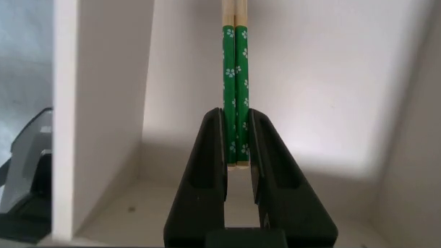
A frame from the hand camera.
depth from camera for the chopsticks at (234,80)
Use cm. I'd say 15.5 cm.
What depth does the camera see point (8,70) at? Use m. About 0.724 m from the camera.
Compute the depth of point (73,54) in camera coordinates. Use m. It's 0.188 m away.
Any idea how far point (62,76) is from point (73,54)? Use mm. About 20 mm.
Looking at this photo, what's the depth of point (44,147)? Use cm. 51.4 cm or so.
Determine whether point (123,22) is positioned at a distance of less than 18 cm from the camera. nope
